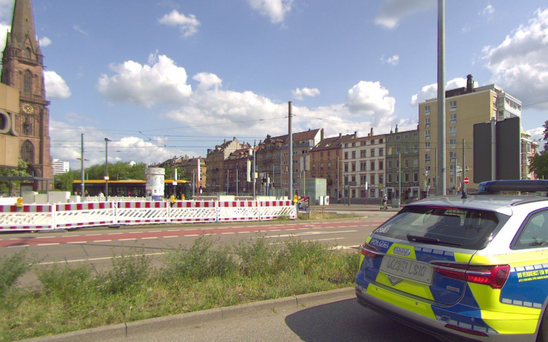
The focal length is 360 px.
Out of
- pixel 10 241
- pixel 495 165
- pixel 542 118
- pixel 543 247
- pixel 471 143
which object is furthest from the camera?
pixel 542 118

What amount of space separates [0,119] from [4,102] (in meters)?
1.03

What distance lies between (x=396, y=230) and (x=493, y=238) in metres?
0.97

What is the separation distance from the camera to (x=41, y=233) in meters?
12.6

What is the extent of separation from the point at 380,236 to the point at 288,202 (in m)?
15.3

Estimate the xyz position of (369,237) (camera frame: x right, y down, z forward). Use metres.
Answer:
(0.98, 0.66, 3.61)

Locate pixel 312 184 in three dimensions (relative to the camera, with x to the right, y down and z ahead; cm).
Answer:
(621, 219, 5726)

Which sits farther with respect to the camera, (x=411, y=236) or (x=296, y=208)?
(x=296, y=208)

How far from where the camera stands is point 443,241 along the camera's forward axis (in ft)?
10.8

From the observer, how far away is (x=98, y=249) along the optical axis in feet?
30.6

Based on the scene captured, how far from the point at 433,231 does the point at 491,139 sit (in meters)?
7.20

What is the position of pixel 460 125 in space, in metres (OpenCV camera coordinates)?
(40.45, -9.50, 76.32)

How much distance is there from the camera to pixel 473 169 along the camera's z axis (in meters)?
9.56

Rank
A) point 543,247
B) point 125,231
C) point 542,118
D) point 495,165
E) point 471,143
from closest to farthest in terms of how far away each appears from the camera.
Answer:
1. point 543,247
2. point 495,165
3. point 471,143
4. point 125,231
5. point 542,118

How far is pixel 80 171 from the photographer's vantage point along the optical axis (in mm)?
36026

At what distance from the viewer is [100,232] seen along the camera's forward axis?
12688 millimetres

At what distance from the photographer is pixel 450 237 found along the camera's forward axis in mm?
3349

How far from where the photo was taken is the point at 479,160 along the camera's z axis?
9.45 meters

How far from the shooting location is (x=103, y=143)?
2345 cm

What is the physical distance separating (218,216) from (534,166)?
75142 millimetres

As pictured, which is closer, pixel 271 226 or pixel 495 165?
pixel 495 165

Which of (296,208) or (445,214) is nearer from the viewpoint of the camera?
(445,214)

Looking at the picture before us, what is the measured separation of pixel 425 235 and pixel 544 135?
86901mm
